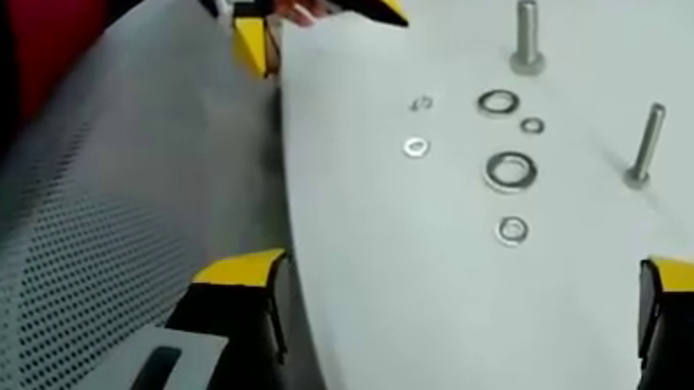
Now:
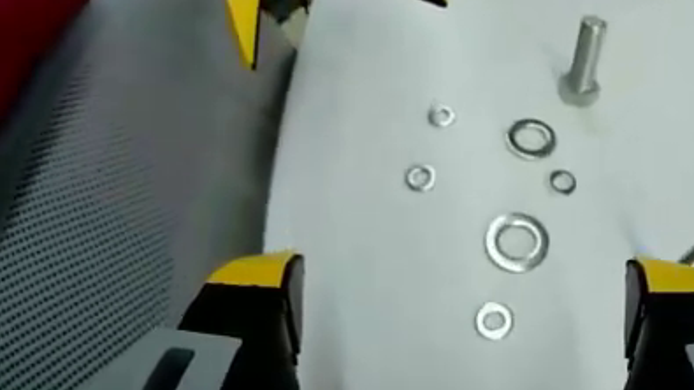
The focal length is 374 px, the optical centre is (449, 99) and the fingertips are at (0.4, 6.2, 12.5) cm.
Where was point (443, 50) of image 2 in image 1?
[410, 58]
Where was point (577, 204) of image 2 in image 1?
[549, 138]
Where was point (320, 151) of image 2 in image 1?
[324, 149]
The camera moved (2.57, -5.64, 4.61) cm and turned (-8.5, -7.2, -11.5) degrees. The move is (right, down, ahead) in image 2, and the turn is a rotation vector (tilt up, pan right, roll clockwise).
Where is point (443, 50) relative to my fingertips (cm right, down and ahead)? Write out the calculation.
Same point in image 1: (410, 58)
Lens distortion: small
With the camera's turn undone = (410, 58) rotated by (8.5, 7.2, 11.5) degrees = (471, -1)
Shift in y = -1 - 50 = -51 px
Pixels from centre = -1 - 99 = -100 px
Depth = (focal length × move down - pixels from centre × move ahead) / shift = (374 × (-5.64) - (-100) × 4.61) / (-51) = (-2109.36 - (-461)) / (-51) = -1648.36 / (-51) = 32.3 cm
Right of the camera = (x - centre x) × depth / focal length = (443 - 449) × 32.3 / 374 = -0.5 cm
Down from the camera = (y - centre y) × depth / focal length = (50 - 99) × 32.3 / 374 = -4.2 cm
From the fingertips = (right, down, depth) - fingertips = (-0.5, -4.2, 32.3) - (0.4, 6.2, 12.5) = (-0.9, -10.4, 19.8) cm
Is that point where the fingertips would close? no
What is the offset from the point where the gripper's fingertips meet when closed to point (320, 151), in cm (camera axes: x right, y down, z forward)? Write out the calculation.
Same point in image 1: (324, 149)
Lens distortion: small
With the camera's turn undone = (324, 149) rotated by (8.5, 7.2, 11.5) degrees = (373, 72)
Shift in y = 72 - 151 = -79 px
Pixels from centre = 72 - 99 = -27 px
Depth = (focal length × move down - pixels from centre × move ahead) / shift = (374 × (-5.64) - (-27) × 4.61) / (-79) = (-2109.36 - (-124.47)) / (-79) = -1984.89 / (-79) = 25.1 cm
Right of the camera ≈ -9.1 cm
Down from the camera ≈ 3.7 cm
From the fingertips = (right, down, depth) - fingertips = (-9.1, 3.7, 25.1) - (0.4, 6.2, 12.5) = (-9.5, -2.5, 12.6) cm
Is that point where the fingertips would close? no
